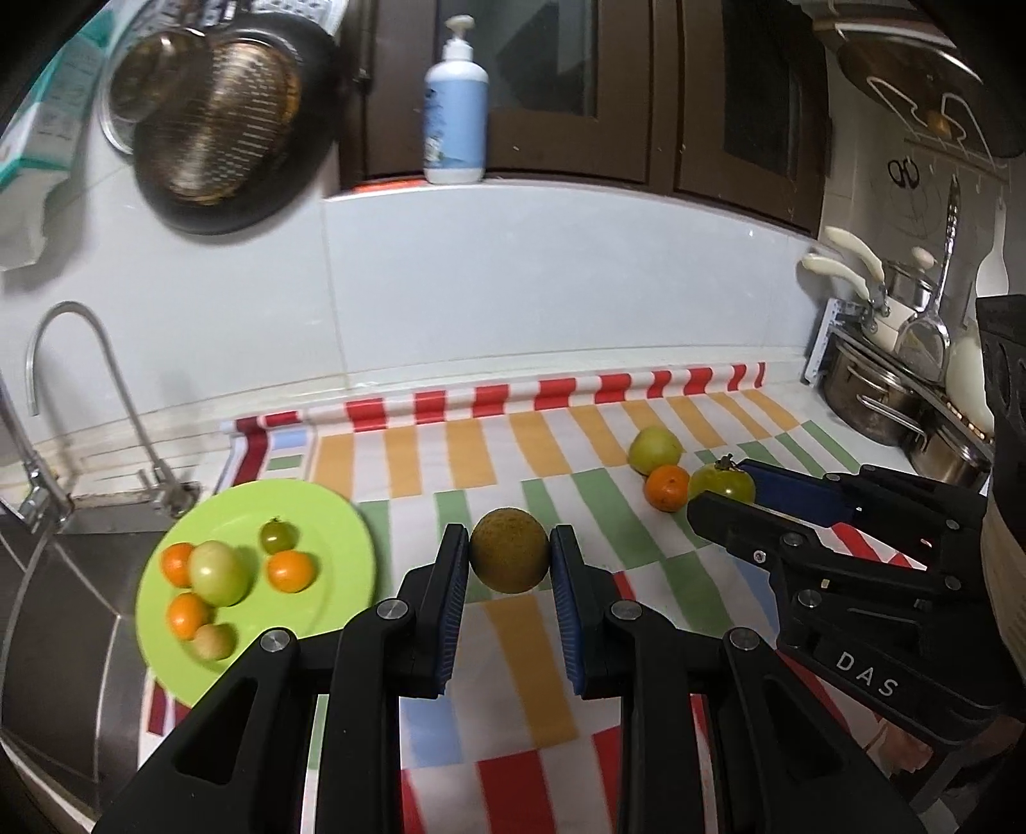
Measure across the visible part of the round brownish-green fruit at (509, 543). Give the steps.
Real size ≈ 2.7 cm
Edges: (509, 507), (509, 594)
Size in pixels = 594 - 507 = 87 px
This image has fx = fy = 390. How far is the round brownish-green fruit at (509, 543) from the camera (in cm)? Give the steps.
Depth = focal length × real size / size in pixels = 390 × 2.7 / 87 = 12.1 cm
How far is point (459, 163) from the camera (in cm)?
30.2
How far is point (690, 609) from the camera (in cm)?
24.5
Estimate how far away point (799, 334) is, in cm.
51.5
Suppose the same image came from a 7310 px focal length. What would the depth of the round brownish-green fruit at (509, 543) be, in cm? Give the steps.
Depth = focal length × real size / size in pixels = 7310 × 2.7 / 87 = 226.9 cm
